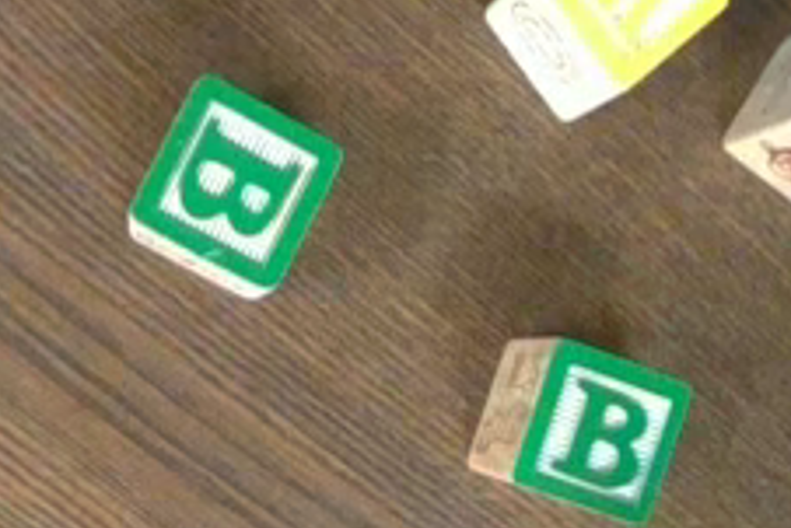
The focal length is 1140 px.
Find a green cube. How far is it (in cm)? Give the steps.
Pixel: (232, 190)
Opposite edges: (194, 270), (274, 111)
Size in pixels = √((274 - 194)² + (270 - 111)²) = 178 px
True size ≈ 3.2 cm
Depth = focal length · true size / size in pixels = 1140 · 3.2 / 178 = 20.5 cm
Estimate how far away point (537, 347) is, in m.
0.230
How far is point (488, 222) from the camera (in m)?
0.246
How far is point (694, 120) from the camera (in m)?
0.253
